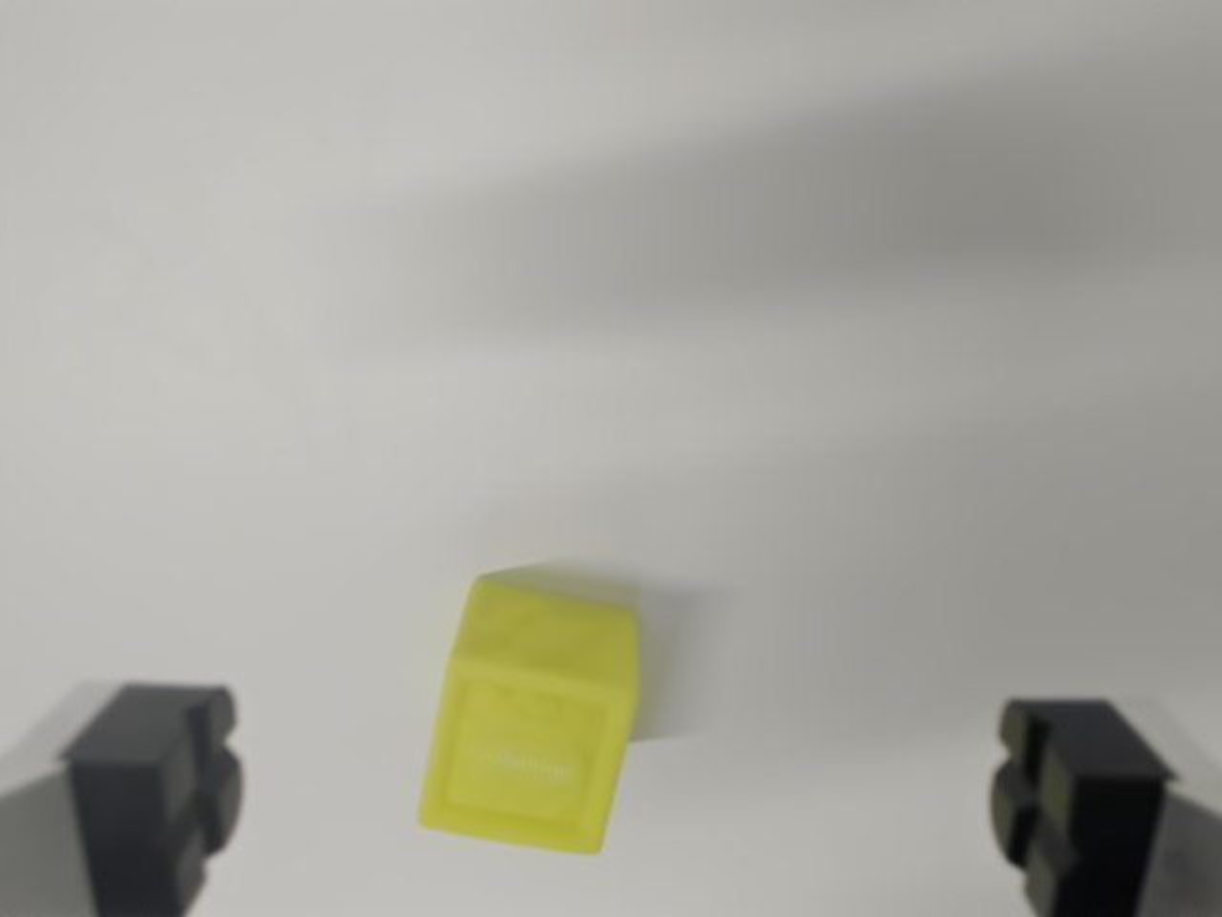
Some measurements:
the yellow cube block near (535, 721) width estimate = 2 inches.
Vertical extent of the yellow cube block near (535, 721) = 2 inches.
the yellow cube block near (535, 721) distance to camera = 11 inches.
